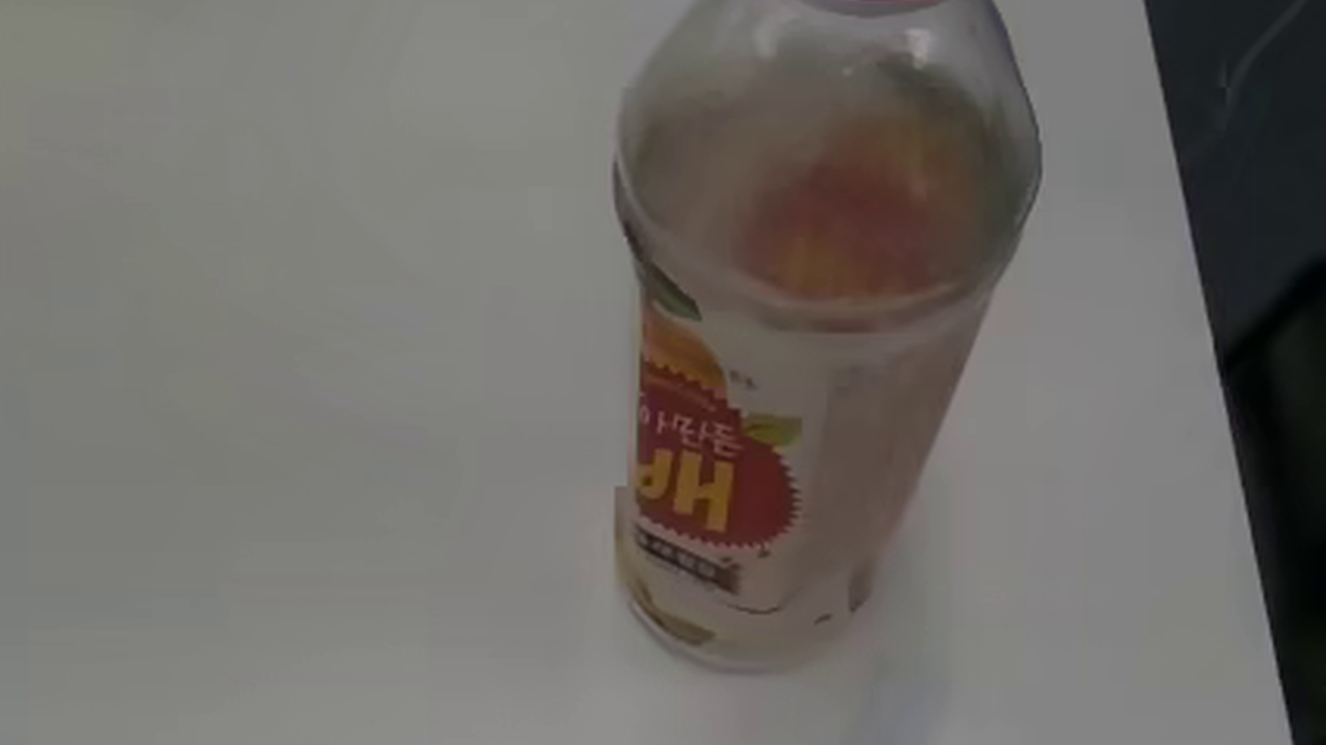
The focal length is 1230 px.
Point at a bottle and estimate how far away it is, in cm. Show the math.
Location: (812, 207)
Edges: (625, 98), (1009, 256)
Apparent size = sqrt((1009 - 625)^2 + (256 - 98)^2) = 415 px
Physical size ≈ 6.5 cm
Depth = focal length * physical size / apparent size = 1230 * 6.5 / 415 = 19.3 cm
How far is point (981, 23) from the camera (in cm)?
17.2
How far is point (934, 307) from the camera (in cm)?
19.0
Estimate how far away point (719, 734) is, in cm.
30.5
